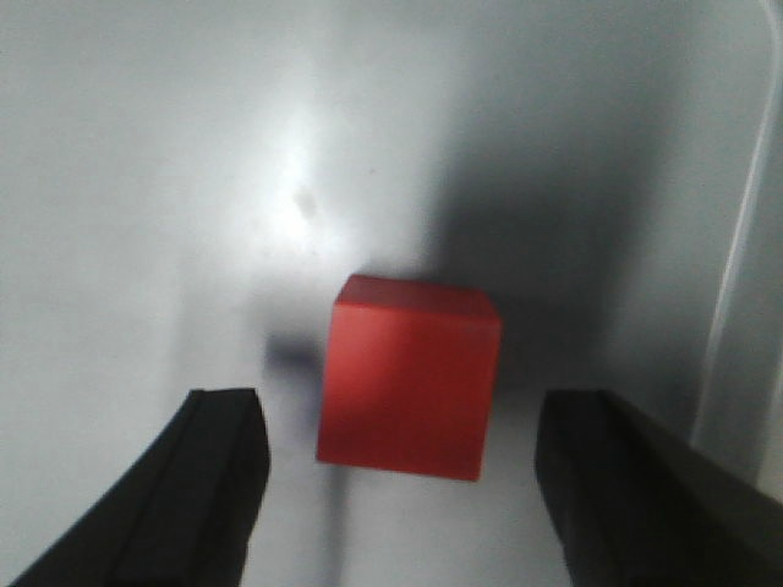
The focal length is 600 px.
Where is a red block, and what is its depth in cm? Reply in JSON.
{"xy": [411, 357], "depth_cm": 11.9}
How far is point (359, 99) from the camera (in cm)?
14.5
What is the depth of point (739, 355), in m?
0.15
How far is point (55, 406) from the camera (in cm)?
16.3
